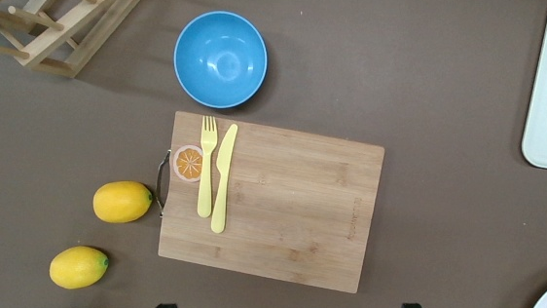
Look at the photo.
To put the orange at column 189, row 155 at the image centre by turning the camera, should the camera turn right or left?
left

If a curtain were drawn across the photo starting from the left edge, would the orange at column 189, row 155 be hidden before the centre is?
yes

